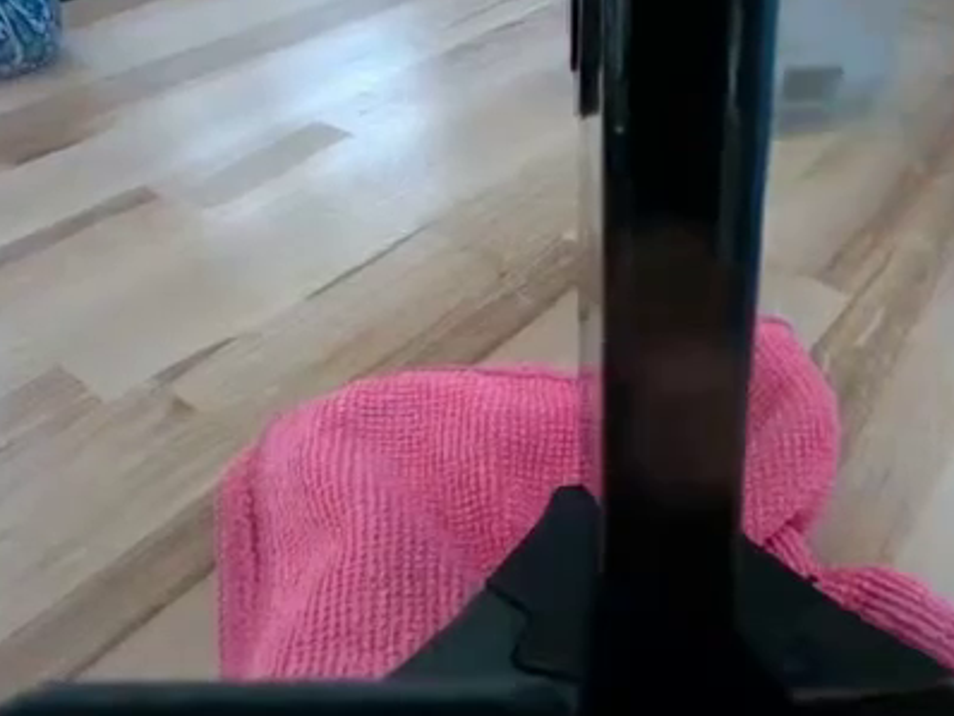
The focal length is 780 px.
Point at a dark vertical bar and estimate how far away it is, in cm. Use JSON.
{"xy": [689, 10], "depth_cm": 5.7}
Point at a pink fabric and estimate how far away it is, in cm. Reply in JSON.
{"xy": [391, 484], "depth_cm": 14.9}
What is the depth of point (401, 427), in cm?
15.8
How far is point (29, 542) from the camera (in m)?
0.17
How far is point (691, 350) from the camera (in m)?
0.07
